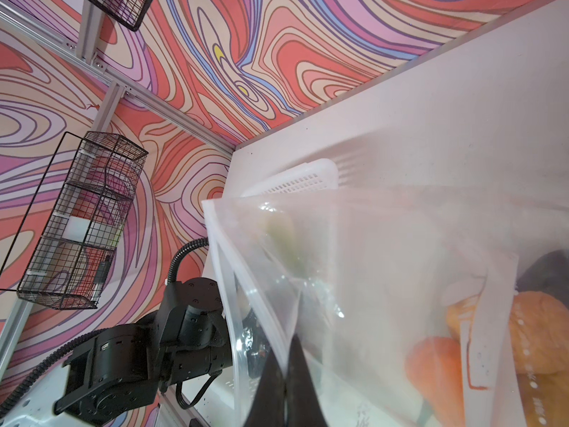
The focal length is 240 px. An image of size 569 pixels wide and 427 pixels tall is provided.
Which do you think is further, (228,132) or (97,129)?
(228,132)

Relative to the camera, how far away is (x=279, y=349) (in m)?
0.08

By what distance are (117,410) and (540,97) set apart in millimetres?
587

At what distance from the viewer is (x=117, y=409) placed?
9.54 inches

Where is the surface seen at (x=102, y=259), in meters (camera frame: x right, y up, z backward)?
(-0.411, -0.098, -0.544)

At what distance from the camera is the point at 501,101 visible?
0.32m

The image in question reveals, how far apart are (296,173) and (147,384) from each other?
0.33 metres

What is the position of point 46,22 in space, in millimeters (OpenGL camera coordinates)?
(-563, 426, -568)

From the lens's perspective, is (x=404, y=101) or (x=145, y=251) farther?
(x=145, y=251)

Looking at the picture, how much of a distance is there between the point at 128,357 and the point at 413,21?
61.8 cm

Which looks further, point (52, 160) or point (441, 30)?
point (52, 160)

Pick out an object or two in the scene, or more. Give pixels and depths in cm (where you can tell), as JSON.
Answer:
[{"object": "dark cucumber", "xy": [564, 273]}, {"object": "zip-top bag", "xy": [383, 259]}, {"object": "orange pumpkin", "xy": [542, 333], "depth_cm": 19.0}]

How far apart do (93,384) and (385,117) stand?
0.54 m

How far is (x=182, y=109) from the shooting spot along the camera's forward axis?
0.78 m

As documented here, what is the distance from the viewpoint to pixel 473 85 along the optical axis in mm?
357

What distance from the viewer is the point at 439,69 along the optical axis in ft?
1.33

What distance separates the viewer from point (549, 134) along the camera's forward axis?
278 millimetres

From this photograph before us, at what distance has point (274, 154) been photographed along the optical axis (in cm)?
68.9
